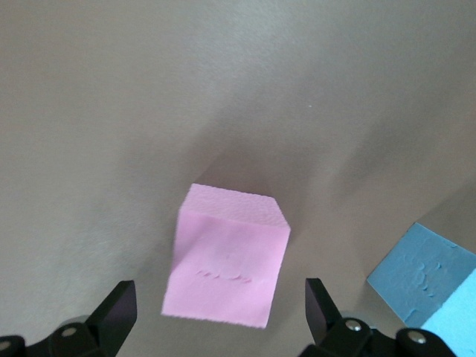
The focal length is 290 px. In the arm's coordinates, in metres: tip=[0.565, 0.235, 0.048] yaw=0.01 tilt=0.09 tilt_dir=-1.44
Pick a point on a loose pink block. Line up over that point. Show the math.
Loose pink block: pixel (225, 265)
Going straight down, the gripper lands at: (220, 284)
Offset right in the picture ≈ 0.003 m
Offset up in the picture ≈ 0.014 m
Picture right, in the arm's axes = (cos(yaw), sin(yaw)) = (cos(0.01), sin(0.01)) = (1.000, 0.010)
Picture up, in the arm's axes = (-sin(yaw), cos(yaw)) = (-0.010, 1.000)
Move = offset right × picture right + offset up × picture up = 0.003 × (1.000, 0.010) + 0.014 × (-0.010, 1.000) = (0.003, 0.014) m
Target = tip + move = (0.565, 0.235) + (0.003, 0.014) = (0.568, 0.249) m
Distance to move = √(0.003² + 0.014²) = 0.014 m
Lined up before the move (within 0.02 m)? 0.014 < 0.02, so yes
